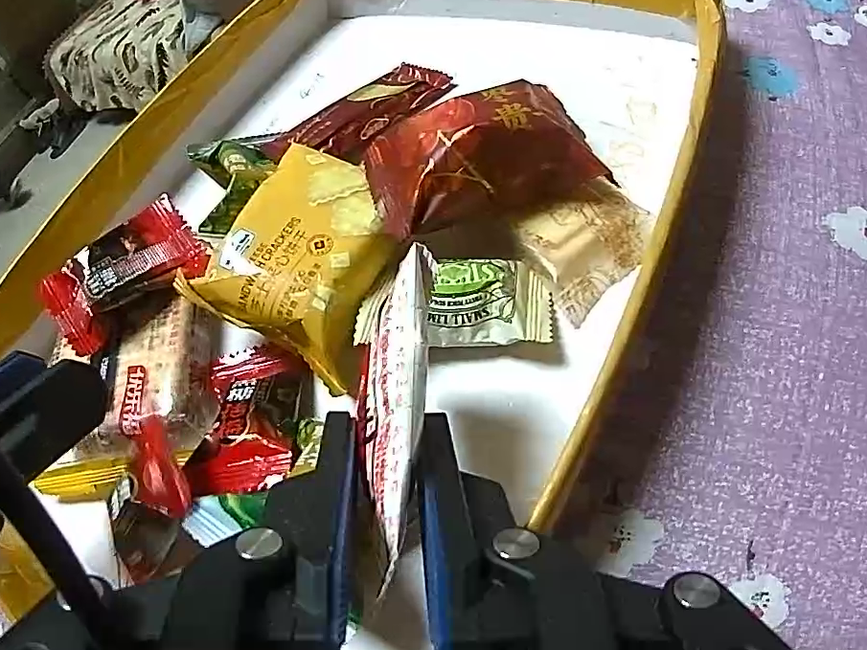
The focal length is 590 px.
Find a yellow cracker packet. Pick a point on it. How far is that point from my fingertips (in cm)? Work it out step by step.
Where the fingertips would meet: at (390, 439), depth ≈ 12.9 cm
Yellow cracker packet: at (293, 271), depth ≈ 16.9 cm
Forward = object depth − fingertip depth = 16.9 − 12.9 = 4.0 cm
Right of the fingertips ≈ -2.8 cm
Down from the fingertips ≈ -3.8 cm
Straight-line distance = √(forward² + right² + down²) = √(4.0² + (-2.8)² + (-3.8)²) = 6.2 cm
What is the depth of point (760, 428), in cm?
12.6
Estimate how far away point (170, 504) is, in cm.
14.0
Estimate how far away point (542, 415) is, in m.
0.150
